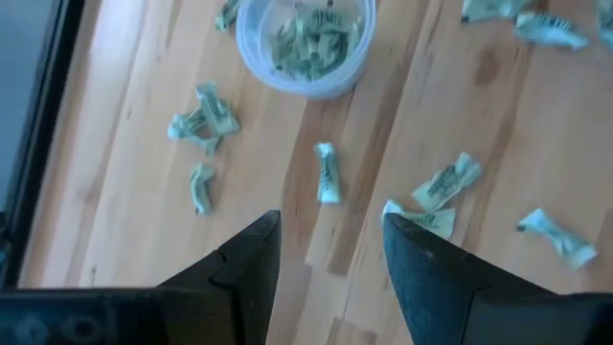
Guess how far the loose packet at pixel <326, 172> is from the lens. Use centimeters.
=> 29.9 centimetres
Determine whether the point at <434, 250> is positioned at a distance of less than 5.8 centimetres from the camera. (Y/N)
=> N
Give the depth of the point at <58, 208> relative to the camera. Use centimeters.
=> 39.4 centimetres
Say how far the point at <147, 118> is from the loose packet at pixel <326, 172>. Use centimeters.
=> 22.5 centimetres
